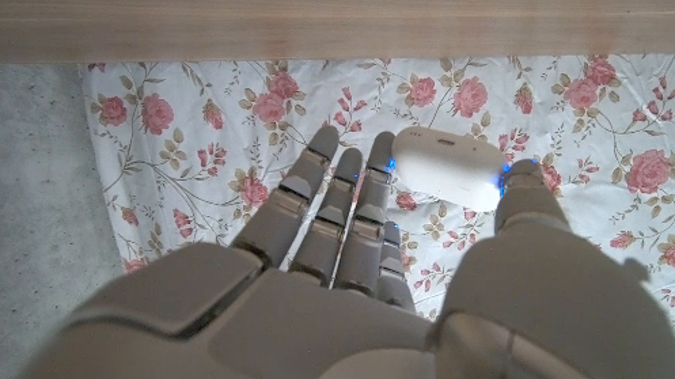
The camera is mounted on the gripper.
greater camera distance (the spot at pixel (196,90), the spot at pixel (501,68)) = spot at pixel (196,90)
estimated depth of the spot at pixel (208,69) (millimetres) = 613
the floral curtain at (188,143) depth value (millimetres) = 642
camera depth of the spot at pixel (524,11) (millimetres) = 360
lens-to-spot at pixel (289,52) distance (millimetres) = 531
the spot at pixel (503,120) distance to camera (millimetres) = 543
true distance the spot at pixel (501,68) to the floral curtain at (188,143) (millimetres) = 605
